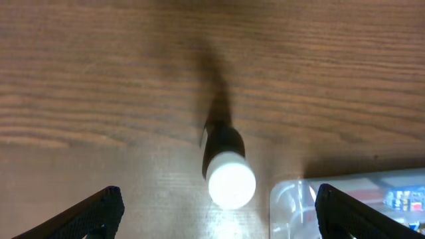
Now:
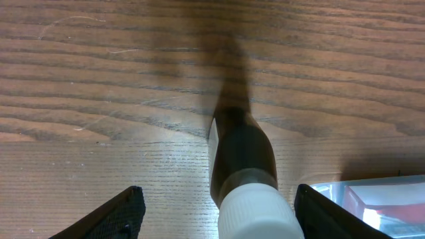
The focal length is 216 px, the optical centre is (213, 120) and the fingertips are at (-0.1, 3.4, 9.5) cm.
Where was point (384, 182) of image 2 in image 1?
[336, 179]
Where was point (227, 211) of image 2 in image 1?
[208, 171]
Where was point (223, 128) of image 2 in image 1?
[211, 131]
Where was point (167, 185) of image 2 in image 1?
[169, 183]
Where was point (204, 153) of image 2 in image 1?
[197, 156]
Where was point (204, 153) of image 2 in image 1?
[198, 156]
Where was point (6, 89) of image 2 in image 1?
[54, 107]
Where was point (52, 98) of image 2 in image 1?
[85, 114]
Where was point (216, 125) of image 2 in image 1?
[206, 132]
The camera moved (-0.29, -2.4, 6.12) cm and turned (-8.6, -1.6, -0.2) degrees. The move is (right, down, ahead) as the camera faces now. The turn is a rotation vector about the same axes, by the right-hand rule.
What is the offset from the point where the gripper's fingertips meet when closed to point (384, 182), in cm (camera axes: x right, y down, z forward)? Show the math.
Match in image 1: (336, 179)
Lens distortion: small
Corrected for the turn = (336, 179) rotated by (8.6, 1.6, 0.2) degrees = (340, 146)
Shift in x = 340 - 384 = -44 px
Pixels from centre = 340 - 213 = 127 px
Depth = (focal length * move right - pixels from centre * move ahead) / shift = (216 * (-0.29) - 127 * 6.12) / (-44) = (-62.64 - 777.24) / (-44) = -839.88 / (-44) = 19.1 cm
Right of the camera = (x - centre x) * depth / focal length = (384 - 213) * 19.1 / 216 = 15.1 cm
Down from the camera = (y - centre y) * depth / focal length = (182 - 120) * 19.1 / 216 = 5.5 cm
Offset = (right, down, depth) - fingertips = (15.1, 5.5, 19.1) - (-0.1, 3.4, 9.5) = (15.2, 2.1, 9.6) cm
If I closed now, would that point be between the fingertips? no
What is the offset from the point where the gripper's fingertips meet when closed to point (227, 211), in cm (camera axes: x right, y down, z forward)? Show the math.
Match in image 1: (208, 171)
Lens distortion: small
Corrected for the turn = (208, 171) rotated by (8.6, 1.6, 0.2) degrees = (214, 138)
Shift in y = 138 - 211 = -73 px
Pixels from centre = 138 - 120 = 18 px
Depth = (focal length * move down - pixels from centre * move ahead) / shift = (216 * (-2.4) - 18 * 6.12) / (-73) = (-518.4 - 110.16) / (-73) = -628.56 / (-73) = 8.6 cm
Right of the camera = (x - centre x) * depth / focal length = (227 - 213) * 8.6 / 216 = 0.6 cm
Down from the camera = (y - centre y) * depth / focal length = (211 - 120) * 8.6 / 216 = 3.6 cm
Offset = (right, down, depth) - fingertips = (0.6, 3.6, 8.6) - (-0.1, 3.4, 9.5) = (0.7, 0.2, -0.9) cm
If I closed now, would that point be between the fingertips? yes
